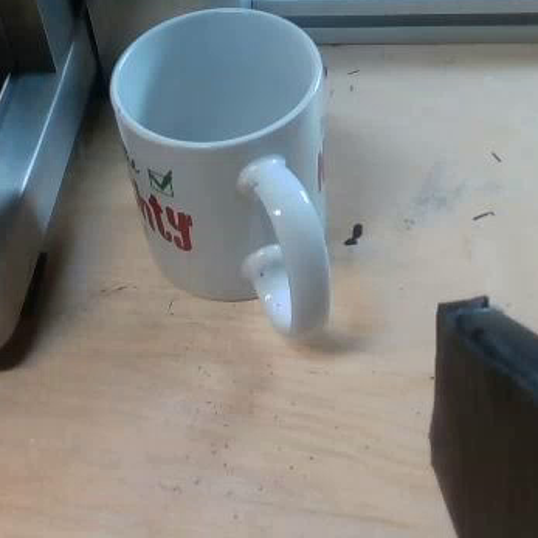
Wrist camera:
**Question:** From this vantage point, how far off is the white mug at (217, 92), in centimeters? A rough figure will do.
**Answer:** 41cm, roughly.

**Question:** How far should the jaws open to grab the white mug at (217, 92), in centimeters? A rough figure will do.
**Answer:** That'd be about 8cm.

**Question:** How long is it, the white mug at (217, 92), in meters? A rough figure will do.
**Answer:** Estimated 0.12m.

